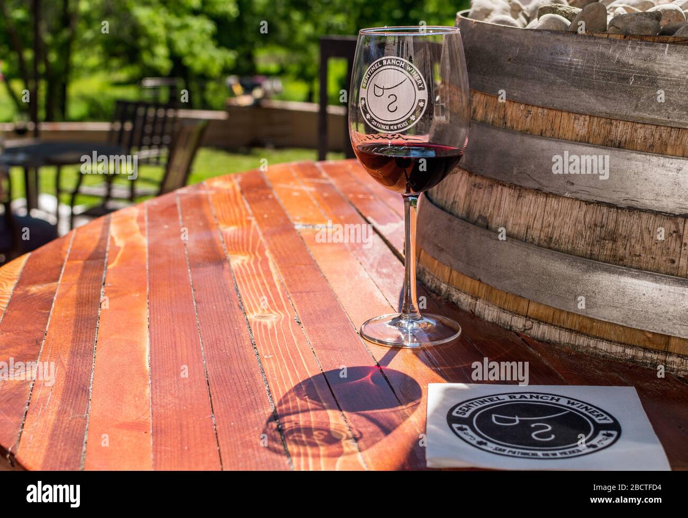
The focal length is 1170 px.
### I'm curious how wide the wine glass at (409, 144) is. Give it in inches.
Probably around 3.1in.

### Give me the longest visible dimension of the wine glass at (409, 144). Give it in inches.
Estimated 8.4in.

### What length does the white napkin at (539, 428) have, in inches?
5.6in, roughly.

